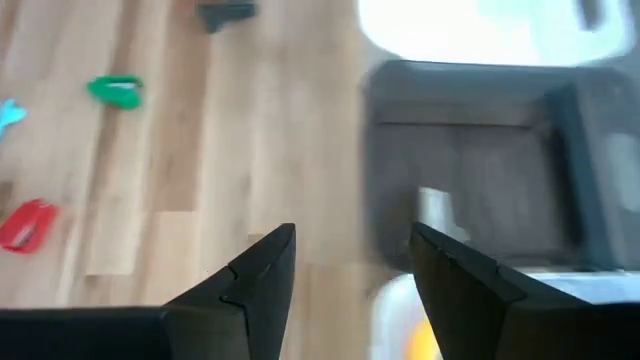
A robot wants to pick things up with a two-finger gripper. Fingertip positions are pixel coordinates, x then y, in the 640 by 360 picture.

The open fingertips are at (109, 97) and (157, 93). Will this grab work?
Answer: No

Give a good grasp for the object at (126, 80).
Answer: [[118, 120], [120, 72]]

